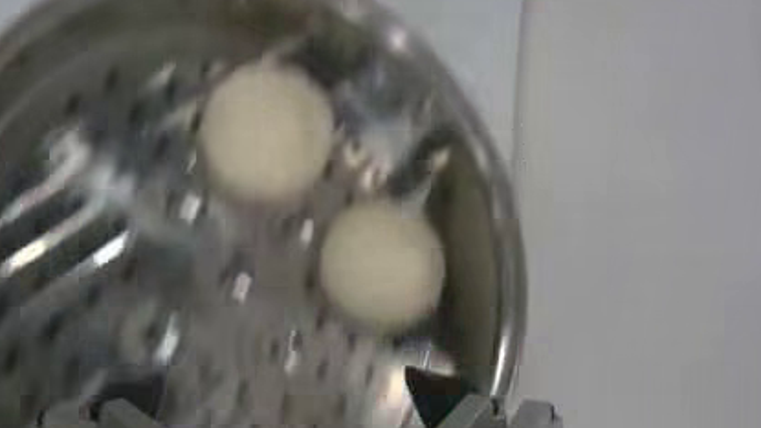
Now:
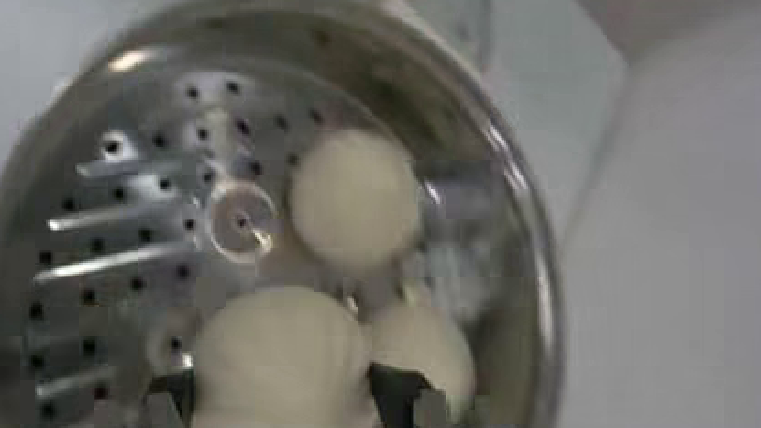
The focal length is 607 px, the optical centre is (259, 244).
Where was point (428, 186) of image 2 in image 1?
[337, 86]
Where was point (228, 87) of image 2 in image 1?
[109, 78]
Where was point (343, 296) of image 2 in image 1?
[293, 227]
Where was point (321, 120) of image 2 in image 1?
[210, 71]
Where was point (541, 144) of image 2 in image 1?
out of view
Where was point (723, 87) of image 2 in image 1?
out of view
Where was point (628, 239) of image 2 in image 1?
[582, 48]
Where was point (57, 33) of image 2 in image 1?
out of view
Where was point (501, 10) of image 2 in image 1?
out of view
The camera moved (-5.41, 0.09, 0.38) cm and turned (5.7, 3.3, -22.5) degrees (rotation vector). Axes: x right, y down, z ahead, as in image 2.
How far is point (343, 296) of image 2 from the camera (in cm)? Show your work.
In image 1: (293, 227)
Lens distortion: small
Without the rotation = (293, 227) rotated by (-5.7, -3.3, 22.5) degrees = (251, 293)
Parallax in x = 251 − 343 = -92 px
Pixels from centre = 251 − 259 = -8 px
Depth = (focal length × move right − pixels from centre × move ahead) / parallax = (607 × (-5.41) − (-8) × 0.38) / (-92) = (-3283.87 − (-3.04)) / (-92) = -3280.83 / (-92) = 35.7 cm
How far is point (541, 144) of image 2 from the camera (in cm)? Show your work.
In image 1: out of view, so can't triangulate
Estimated depth ≈ 65.0 cm
